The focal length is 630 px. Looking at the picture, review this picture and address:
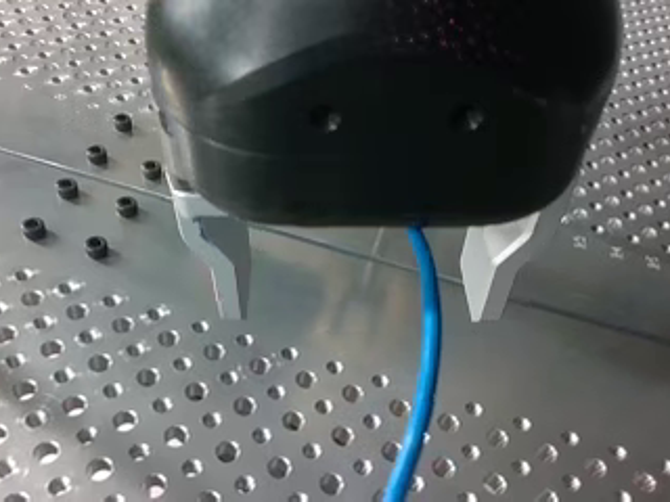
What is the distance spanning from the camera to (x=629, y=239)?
1.195 feet

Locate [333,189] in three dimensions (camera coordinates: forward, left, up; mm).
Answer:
(92, 0, 9)

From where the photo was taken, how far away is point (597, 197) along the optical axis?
0.38 m

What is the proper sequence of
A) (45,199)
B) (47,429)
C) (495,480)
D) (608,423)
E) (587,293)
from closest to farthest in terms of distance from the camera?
(47,429) → (495,480) → (608,423) → (45,199) → (587,293)

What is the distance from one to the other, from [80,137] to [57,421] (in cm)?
17.0

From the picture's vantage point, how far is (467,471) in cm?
25.0

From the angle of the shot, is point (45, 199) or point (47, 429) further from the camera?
point (45, 199)

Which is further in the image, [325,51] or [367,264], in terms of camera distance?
[367,264]

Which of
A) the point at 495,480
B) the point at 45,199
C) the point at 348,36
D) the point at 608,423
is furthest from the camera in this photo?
the point at 45,199

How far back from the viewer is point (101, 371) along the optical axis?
249 mm

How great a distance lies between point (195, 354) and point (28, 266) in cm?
8.6

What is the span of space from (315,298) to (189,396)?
0.07 m

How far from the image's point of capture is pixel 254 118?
0.08 metres

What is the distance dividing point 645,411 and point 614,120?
233mm

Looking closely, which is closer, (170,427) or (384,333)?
(170,427)

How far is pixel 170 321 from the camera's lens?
0.886 ft

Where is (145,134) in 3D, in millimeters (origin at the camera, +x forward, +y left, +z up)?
(350, 105, 64)

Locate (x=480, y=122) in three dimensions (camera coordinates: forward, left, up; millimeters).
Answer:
(83, -19, 17)

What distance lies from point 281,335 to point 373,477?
72 mm

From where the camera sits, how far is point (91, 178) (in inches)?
12.59

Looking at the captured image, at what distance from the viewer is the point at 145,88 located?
0.38 m

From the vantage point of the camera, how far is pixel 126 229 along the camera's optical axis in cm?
30.2
